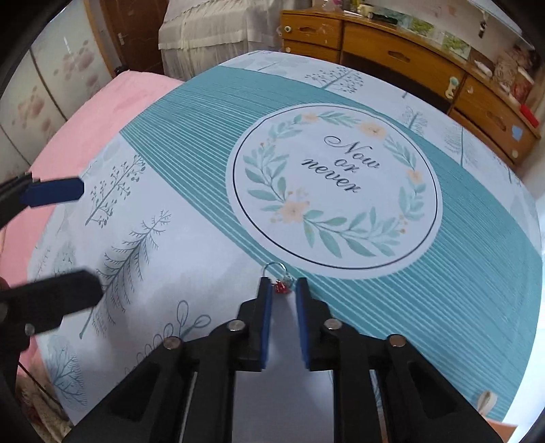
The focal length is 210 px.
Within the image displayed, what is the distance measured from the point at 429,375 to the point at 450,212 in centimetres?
16.6

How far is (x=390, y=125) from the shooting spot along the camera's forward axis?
19.9 cm

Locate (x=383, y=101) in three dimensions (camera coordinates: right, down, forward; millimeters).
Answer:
(144, -186, 224)

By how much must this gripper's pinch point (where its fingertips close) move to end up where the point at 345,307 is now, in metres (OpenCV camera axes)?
(0.040, 0.011, -0.005)

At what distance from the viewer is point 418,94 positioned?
531 mm

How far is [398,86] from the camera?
0.566m

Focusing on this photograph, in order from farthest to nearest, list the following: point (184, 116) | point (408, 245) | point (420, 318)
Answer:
point (184, 116)
point (408, 245)
point (420, 318)

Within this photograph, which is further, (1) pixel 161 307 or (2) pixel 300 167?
(2) pixel 300 167

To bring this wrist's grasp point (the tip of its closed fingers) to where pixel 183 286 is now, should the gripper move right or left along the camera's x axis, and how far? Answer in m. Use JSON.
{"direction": "left", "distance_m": 0.071}

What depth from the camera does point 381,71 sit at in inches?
22.34

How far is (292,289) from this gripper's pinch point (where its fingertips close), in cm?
0.6

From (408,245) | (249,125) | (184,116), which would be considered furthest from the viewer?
(184,116)

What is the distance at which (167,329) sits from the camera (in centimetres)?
12.1

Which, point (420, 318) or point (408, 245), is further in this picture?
point (408, 245)

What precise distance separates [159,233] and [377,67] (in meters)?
0.915

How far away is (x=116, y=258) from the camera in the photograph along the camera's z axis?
0.145m

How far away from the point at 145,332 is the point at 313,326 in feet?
0.413

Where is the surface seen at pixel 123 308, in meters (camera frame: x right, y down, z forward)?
(-0.130, 0.061, 0.127)

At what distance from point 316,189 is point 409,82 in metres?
0.790

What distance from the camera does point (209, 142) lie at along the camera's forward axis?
0.195m

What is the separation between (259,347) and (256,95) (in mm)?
282

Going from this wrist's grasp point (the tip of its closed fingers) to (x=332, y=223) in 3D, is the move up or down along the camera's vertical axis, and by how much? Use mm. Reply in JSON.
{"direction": "up", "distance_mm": 44}

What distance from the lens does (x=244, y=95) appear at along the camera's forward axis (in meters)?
0.237

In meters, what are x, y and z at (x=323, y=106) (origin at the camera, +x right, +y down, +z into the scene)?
(0.051, -0.153, 0.214)

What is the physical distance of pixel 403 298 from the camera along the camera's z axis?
123 mm

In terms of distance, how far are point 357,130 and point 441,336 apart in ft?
0.689

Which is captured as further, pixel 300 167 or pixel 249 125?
pixel 249 125
